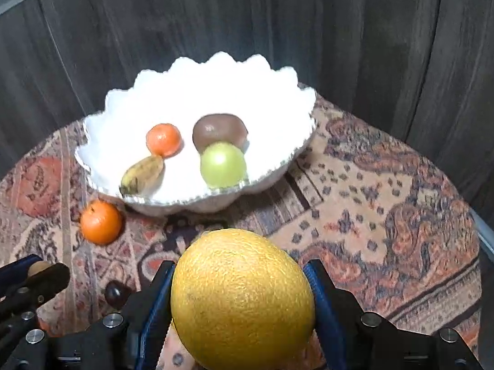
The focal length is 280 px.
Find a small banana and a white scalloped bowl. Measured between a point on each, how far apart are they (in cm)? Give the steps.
Small banana: at (142, 177), depth: about 26.8 cm
White scalloped bowl: at (265, 97), depth: about 36.4 cm
Gap across the image: about 17.4 cm
Depth gap = 36.4 - 26.8 = 9.6 cm
Distance = sqrt(gap across the image^2 + depth gap^2) = sqrt(17.4^2 + 9.6^2) = 19.9 cm
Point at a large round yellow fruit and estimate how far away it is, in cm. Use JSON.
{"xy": [242, 306], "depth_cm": 8.0}
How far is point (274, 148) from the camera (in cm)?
32.6
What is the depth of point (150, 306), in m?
0.080
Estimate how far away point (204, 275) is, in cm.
8.8
